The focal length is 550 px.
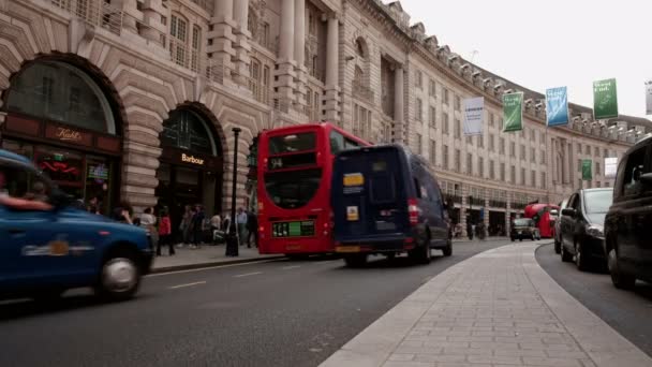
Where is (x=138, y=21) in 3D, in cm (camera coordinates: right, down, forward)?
(-687, -592, 2014)

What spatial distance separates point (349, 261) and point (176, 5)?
1455 cm

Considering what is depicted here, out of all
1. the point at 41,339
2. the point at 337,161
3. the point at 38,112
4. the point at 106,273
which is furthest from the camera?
the point at 38,112

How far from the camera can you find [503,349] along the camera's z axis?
409cm

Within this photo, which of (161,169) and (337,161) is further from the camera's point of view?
(161,169)

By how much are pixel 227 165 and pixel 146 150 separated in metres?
5.37

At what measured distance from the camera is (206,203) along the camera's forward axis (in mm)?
24672

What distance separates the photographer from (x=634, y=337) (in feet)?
15.7

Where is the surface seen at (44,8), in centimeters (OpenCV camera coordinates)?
(-826, -515, 1611)

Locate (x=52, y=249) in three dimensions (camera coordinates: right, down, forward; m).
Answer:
(-3.22, 0.77, 6.44)

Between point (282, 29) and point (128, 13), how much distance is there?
39.2 ft

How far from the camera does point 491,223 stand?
63969 millimetres

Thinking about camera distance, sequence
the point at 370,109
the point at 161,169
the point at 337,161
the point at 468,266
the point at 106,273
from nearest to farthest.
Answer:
the point at 106,273 < the point at 468,266 < the point at 337,161 < the point at 161,169 < the point at 370,109

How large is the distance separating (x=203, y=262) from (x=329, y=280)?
5.53 meters

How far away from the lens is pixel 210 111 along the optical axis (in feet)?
77.4

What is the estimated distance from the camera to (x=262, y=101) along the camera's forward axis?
93.7ft

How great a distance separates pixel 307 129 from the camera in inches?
626

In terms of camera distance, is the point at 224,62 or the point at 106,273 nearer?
the point at 106,273

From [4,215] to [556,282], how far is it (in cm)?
766

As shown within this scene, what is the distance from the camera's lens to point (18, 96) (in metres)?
15.9

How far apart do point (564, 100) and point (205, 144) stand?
1764 cm

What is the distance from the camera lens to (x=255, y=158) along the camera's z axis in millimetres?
27594

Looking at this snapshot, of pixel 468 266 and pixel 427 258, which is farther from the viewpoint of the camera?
pixel 427 258
